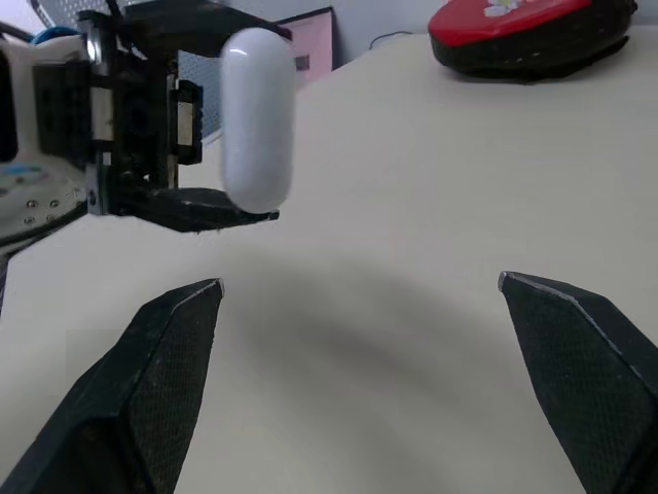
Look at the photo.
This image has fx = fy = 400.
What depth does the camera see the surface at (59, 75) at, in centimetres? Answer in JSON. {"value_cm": 15.4}
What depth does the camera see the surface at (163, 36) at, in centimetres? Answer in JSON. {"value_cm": 15.3}
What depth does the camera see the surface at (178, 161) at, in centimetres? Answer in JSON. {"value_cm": 18.3}
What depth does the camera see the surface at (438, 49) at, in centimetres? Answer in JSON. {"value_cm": 54.3}
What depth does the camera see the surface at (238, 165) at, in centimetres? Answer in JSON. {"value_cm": 11.8}
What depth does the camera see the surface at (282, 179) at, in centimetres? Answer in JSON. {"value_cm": 12.1}
